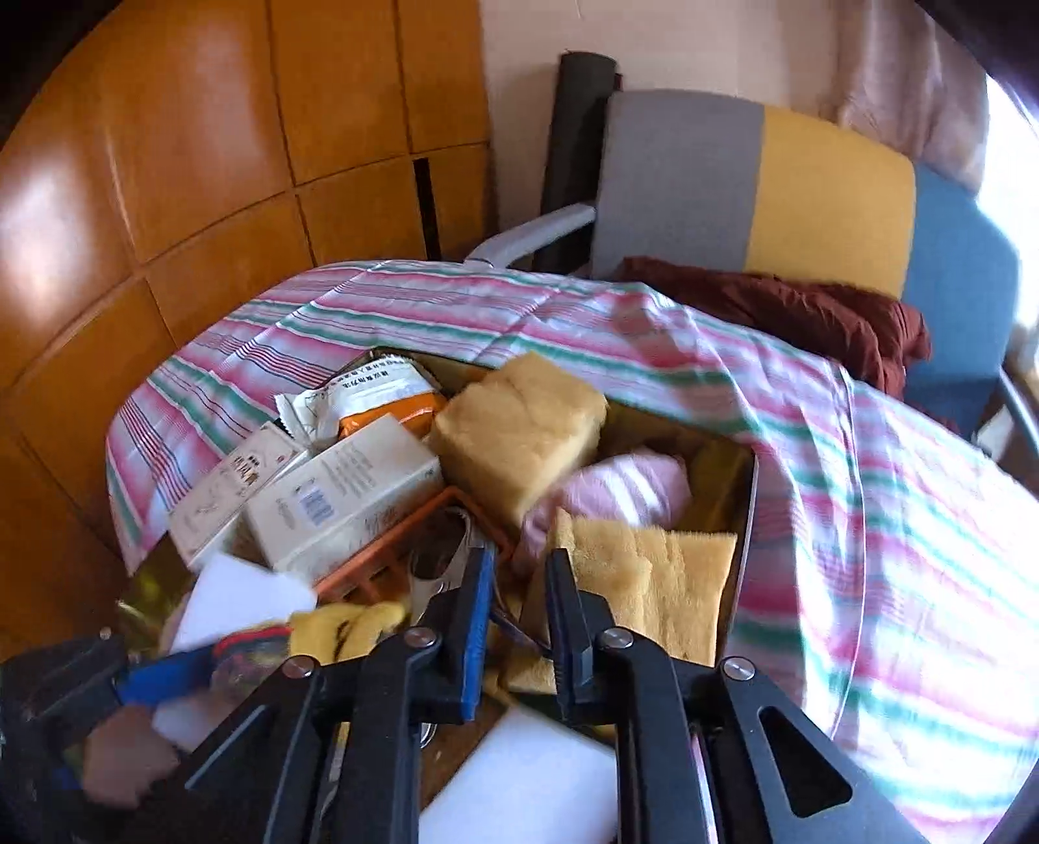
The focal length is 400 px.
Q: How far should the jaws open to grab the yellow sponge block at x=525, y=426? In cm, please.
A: Maybe 7.6 cm.
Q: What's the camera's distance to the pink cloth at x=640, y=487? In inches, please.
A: I'd estimate 7.3 in.
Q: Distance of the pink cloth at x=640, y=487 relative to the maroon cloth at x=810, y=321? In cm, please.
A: About 48.3 cm, straight-line.
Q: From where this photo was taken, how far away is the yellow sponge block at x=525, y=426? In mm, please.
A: About 175 mm.
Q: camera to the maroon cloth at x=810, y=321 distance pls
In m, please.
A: The depth is 0.436 m.
